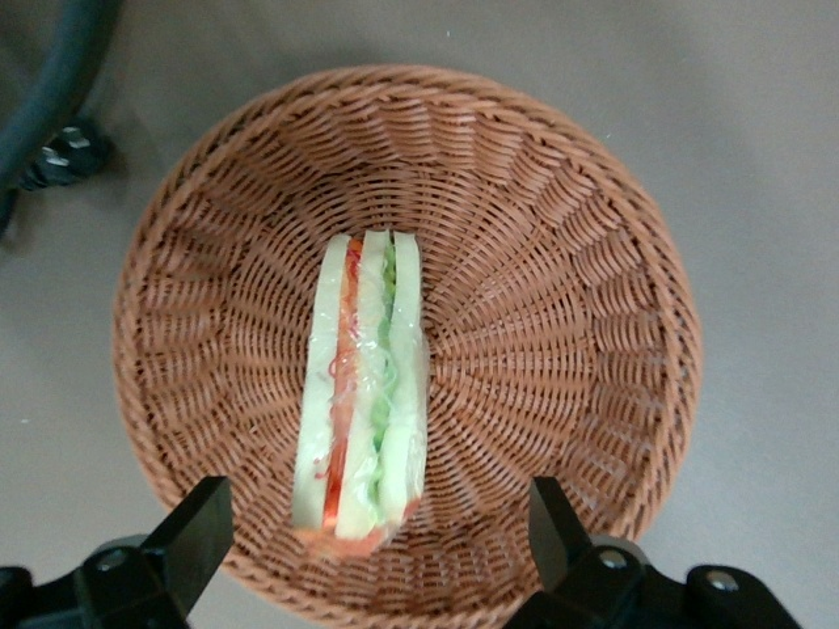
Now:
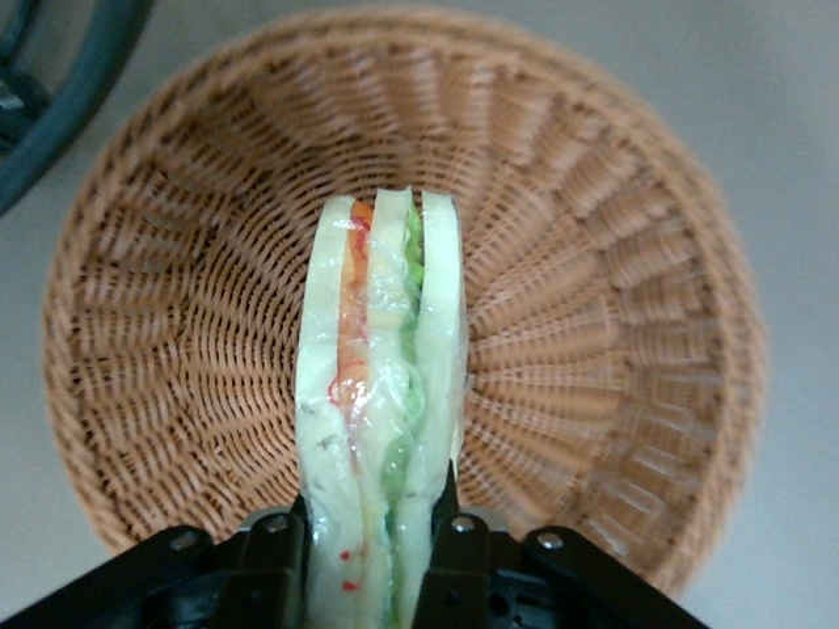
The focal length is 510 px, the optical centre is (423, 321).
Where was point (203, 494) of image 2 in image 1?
[242, 467]
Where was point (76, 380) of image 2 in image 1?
[140, 371]
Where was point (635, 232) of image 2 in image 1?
[594, 240]
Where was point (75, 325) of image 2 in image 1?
[139, 326]
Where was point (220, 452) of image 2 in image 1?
[255, 432]
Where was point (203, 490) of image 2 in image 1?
[241, 464]
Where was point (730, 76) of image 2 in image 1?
[676, 107]
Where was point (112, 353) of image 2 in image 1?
[166, 348]
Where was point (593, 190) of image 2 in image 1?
[559, 207]
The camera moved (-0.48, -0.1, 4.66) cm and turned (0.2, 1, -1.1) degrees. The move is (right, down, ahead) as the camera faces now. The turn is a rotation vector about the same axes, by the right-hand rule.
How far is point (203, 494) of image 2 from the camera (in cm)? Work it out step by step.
In image 1: (242, 467)
Lens distortion: small
Without the rotation = (242, 467) rotated by (-0.2, -1, 1.1) degrees = (229, 466)
Disparity in y = 466 − 494 = -28 px
Pixels from centre = 466 − 321 = 145 px
Depth = (focal length × move down − pixels from centre × move ahead) / disparity = (510 × (-0.1) − 145 × 4.66) / (-28) = (-51 − 675.7) / (-28) = -726.7 / (-28) = 26.0 cm
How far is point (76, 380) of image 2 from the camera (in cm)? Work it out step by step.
In image 1: (140, 371)
Lens distortion: small
Without the rotation = (140, 371) rotated by (-0.2, -1, 1.1) degrees = (127, 368)
Disparity in x = 127 − 76 = 51 px
Pixels from centre = 127 − 423 = -296 px
Depth = (focal length × move right − pixels from centre × move ahead) / disparity = (510 × (-0.48) − (-296) × 4.66) / 51 = (-244.8 − (-1379.36)) / 51 = 1134.56 / 51 = 22.2 cm
